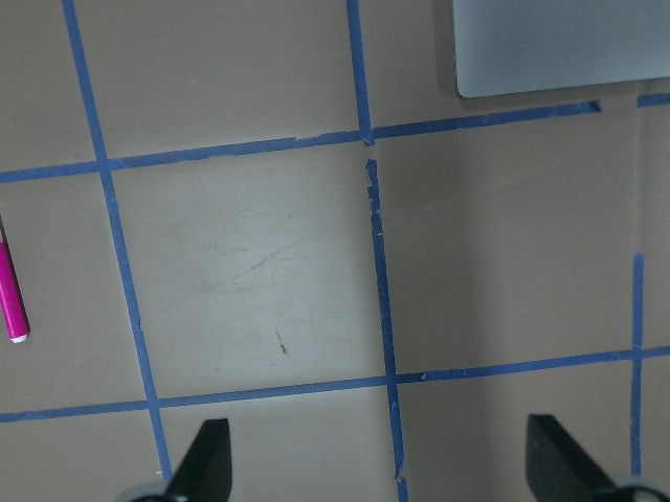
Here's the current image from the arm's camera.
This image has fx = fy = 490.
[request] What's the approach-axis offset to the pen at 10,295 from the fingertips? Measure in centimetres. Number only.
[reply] 29.6
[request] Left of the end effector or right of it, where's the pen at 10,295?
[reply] left
